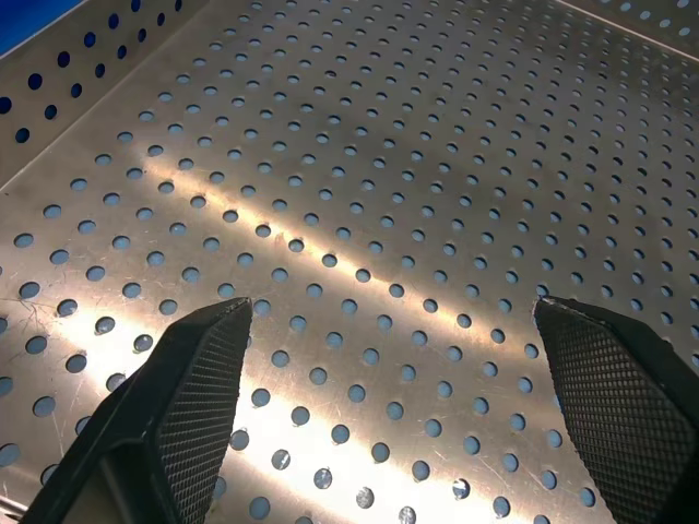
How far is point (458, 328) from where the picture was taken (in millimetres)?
194

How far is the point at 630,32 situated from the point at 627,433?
1.378ft

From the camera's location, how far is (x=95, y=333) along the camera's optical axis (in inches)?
6.45

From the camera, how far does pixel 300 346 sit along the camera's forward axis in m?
0.178

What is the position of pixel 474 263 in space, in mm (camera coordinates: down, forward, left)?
(1, 213, -65)

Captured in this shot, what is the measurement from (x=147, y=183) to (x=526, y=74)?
0.261m

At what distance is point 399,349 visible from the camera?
18.4 cm

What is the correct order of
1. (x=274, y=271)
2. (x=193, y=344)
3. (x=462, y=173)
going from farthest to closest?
(x=462, y=173), (x=274, y=271), (x=193, y=344)

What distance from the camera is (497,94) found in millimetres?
283

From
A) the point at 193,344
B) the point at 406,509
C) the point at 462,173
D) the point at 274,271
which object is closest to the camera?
the point at 193,344

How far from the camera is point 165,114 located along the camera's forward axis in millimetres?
221

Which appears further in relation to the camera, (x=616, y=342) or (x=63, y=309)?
(x=63, y=309)

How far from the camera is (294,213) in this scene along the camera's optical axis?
207mm

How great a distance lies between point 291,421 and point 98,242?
11.0 cm

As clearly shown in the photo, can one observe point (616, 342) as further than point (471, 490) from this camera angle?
No

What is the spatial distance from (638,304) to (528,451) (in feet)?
0.360

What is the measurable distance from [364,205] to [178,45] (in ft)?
0.478

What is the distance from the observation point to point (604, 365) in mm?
76

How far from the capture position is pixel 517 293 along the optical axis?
20.9cm

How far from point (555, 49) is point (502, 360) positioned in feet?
0.858

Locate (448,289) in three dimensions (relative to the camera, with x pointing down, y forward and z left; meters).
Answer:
(0.013, 0.203, -0.049)

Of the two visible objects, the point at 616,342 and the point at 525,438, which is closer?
the point at 616,342

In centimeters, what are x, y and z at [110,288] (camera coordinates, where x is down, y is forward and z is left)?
(1.1, 17.4, 9.4)
